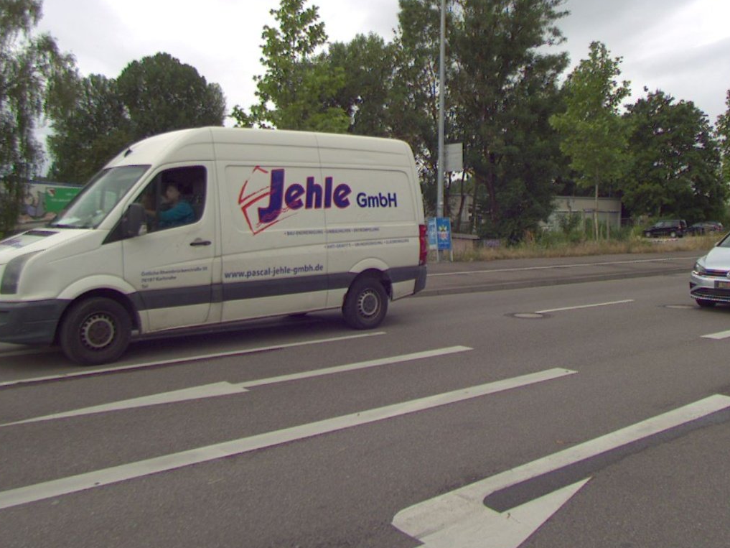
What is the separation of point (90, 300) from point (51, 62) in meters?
34.4

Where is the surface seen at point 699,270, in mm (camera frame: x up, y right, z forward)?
(59, 5690, 11985)

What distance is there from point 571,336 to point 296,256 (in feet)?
11.7

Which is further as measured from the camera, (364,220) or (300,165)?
(364,220)

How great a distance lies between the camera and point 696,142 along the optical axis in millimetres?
77967

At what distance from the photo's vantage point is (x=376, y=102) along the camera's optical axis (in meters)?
42.0

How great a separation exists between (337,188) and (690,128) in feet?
250

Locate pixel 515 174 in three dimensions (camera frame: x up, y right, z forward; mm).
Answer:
(5425, 8626, 40077)

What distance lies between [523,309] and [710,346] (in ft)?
12.3

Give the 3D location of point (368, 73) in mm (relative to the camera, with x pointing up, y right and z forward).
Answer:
(11428, 224, 41470)

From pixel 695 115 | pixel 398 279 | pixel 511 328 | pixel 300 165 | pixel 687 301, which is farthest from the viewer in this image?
pixel 695 115

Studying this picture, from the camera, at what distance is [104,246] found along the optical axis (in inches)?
297

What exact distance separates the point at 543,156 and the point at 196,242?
1319 inches

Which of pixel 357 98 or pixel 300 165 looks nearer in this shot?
pixel 300 165

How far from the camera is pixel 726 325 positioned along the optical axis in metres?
9.74

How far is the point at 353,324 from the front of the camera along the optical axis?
10087 millimetres

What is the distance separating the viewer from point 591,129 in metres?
25.7

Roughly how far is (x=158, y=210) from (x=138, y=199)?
0.88 feet

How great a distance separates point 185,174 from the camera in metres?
9.40

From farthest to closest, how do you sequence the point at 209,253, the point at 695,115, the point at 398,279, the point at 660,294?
the point at 695,115 > the point at 660,294 > the point at 398,279 > the point at 209,253

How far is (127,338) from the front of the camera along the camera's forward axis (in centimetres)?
775

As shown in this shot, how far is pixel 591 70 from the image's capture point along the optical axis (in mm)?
26429

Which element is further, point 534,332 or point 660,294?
point 660,294
